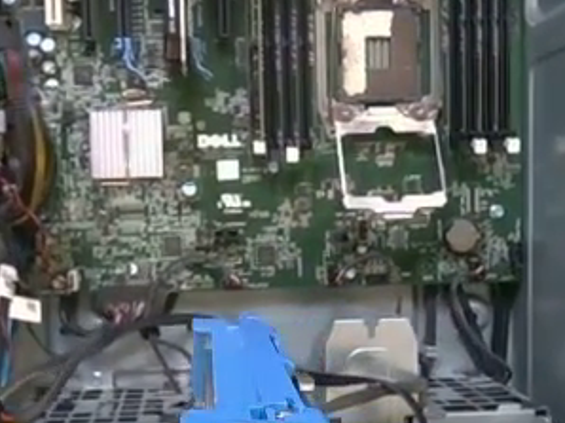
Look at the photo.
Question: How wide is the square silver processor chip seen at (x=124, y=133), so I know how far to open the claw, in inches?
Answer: 2 in

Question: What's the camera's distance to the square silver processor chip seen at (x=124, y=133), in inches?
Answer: 18 in

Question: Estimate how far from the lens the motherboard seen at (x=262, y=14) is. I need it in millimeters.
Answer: 467 mm

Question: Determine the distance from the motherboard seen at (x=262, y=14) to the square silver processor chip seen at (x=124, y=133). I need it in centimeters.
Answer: 11 cm

